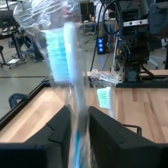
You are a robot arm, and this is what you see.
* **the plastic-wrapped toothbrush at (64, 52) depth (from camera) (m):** 0.097
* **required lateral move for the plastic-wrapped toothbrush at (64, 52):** left
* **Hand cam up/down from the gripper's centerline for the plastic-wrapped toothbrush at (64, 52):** up
